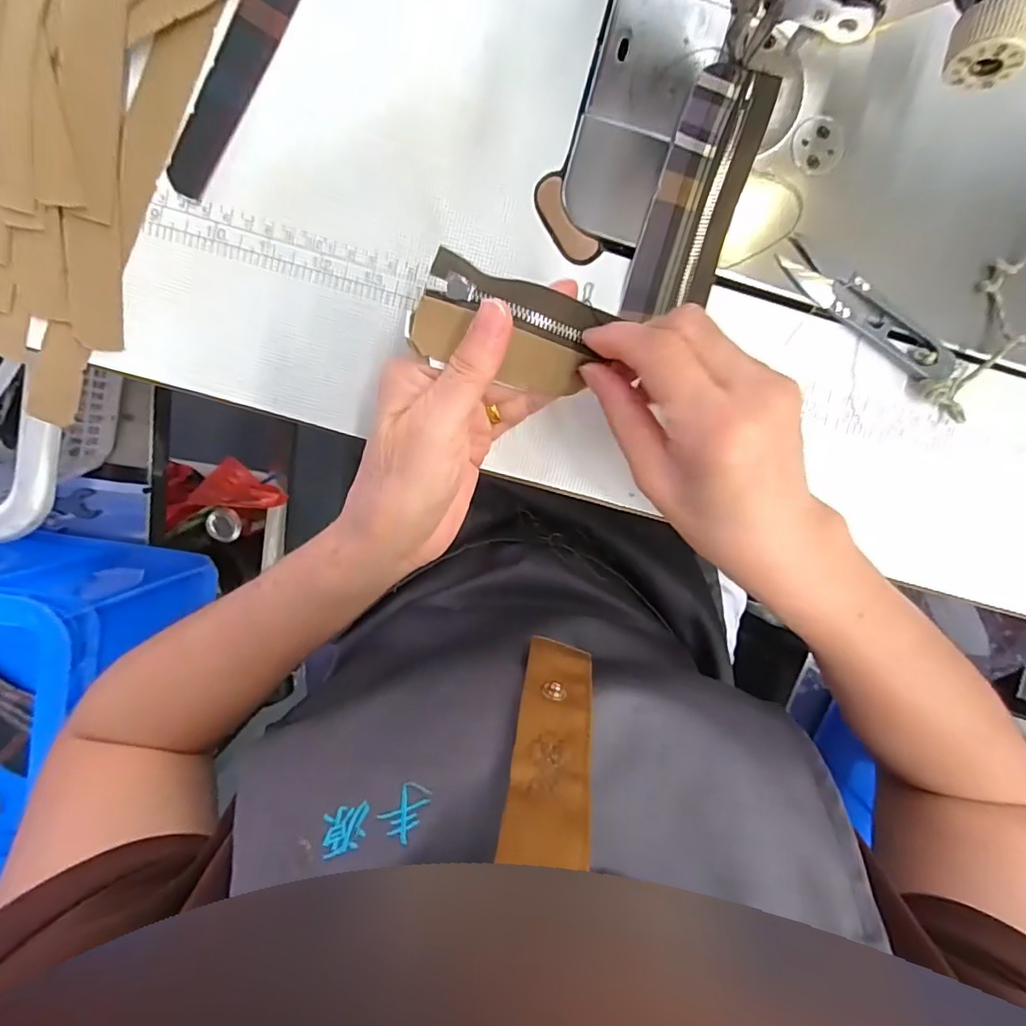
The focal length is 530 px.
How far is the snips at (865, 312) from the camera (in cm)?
26.7
